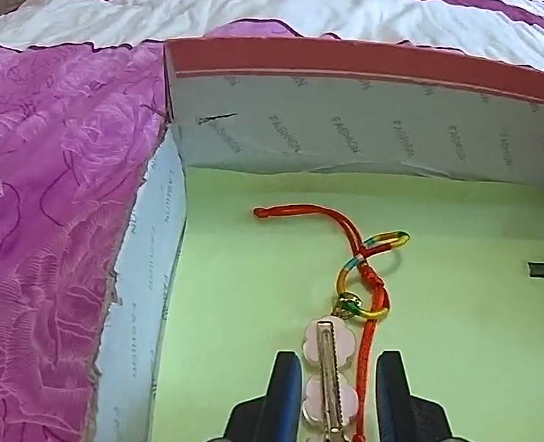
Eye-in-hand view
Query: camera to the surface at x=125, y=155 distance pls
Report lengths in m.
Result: 0.233 meters
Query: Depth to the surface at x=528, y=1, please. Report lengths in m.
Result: 0.876 meters
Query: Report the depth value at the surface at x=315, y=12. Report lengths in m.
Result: 0.453 meters
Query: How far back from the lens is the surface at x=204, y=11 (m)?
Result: 0.478 meters
